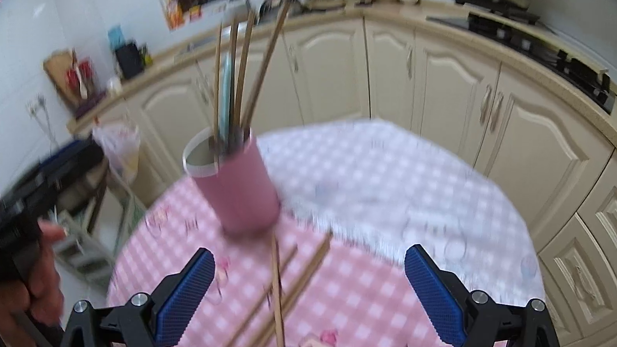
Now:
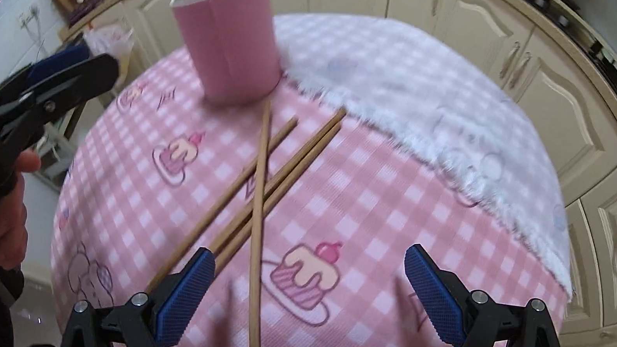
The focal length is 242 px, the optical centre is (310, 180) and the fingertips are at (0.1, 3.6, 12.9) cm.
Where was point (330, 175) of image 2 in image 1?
[325, 286]
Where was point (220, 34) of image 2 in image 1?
[228, 194]
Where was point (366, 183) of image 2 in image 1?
[351, 287]
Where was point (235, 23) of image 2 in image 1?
[238, 185]
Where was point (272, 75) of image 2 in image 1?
[273, 208]
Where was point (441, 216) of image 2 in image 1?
[410, 302]
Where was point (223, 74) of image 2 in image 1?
[235, 217]
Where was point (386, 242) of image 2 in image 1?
[369, 326]
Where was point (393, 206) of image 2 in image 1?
[372, 301]
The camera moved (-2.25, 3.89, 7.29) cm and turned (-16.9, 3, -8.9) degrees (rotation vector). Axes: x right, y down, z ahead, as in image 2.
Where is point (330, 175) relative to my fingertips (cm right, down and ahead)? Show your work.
Match in image 1: (325, 286)
Lens distortion: too large to triangulate
Depth by eye ≈ 16.8 cm
Right of the camera = (x - centre x) · depth / focal length = (330 - 310) · 16.8 / 242 = 1.4 cm
Down from the camera = (y - centre y) · depth / focal length = (175 - 180) · 16.8 / 242 = -0.3 cm
Offset = (right, down, depth) - fingertips = (1.4, -0.3, 16.8) - (0.1, 3.6, 12.9) = (1.3, -3.9, 3.9) cm
Would the fingertips close on that exact spot? no
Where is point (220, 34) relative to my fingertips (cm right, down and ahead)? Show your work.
Match in image 1: (228, 194)
Lens distortion: too large to triangulate
Depth by eye ≈ 14.1 cm
Right of the camera ≈ -6.5 cm
Down from the camera ≈ -10.5 cm
Offset = (right, down, depth) - fingertips = (-6.5, -10.5, 14.1) - (0.1, 3.6, 12.9) = (-6.6, -14.1, 1.2) cm
Would the fingertips close on that exact spot? no
